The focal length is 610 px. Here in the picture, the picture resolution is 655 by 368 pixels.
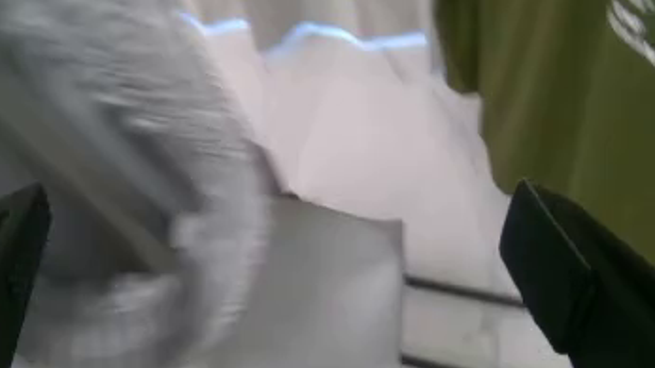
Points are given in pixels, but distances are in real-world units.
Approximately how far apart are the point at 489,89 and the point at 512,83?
0.185 ft

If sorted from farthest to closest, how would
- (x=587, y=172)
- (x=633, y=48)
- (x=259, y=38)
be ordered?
1. (x=259, y=38)
2. (x=587, y=172)
3. (x=633, y=48)

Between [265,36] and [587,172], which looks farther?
[265,36]

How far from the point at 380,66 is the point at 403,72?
0.055 metres

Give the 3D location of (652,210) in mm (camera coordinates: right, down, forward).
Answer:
(247, 21, 513)

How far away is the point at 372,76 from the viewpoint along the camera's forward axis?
143.7 cm

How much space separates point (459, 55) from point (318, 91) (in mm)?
732

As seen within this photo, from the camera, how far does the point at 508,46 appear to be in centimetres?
62.4

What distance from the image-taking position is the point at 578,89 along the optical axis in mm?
549

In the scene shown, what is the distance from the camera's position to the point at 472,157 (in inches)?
50.20

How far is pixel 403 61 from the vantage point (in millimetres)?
1445

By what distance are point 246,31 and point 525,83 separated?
1.090m

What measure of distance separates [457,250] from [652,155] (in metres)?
0.701

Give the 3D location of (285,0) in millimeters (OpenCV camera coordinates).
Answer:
(-105, -431, 1460)

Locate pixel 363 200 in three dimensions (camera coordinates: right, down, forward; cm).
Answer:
(6.5, 3.4, 125.7)

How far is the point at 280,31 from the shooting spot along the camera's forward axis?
1518mm

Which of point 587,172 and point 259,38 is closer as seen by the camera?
point 587,172

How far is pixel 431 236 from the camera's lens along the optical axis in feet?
3.915

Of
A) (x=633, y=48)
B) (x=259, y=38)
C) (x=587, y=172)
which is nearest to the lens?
(x=633, y=48)

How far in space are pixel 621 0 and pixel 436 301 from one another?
0.749m

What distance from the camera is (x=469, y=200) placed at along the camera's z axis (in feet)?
4.013

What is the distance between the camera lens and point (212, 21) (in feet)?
5.294
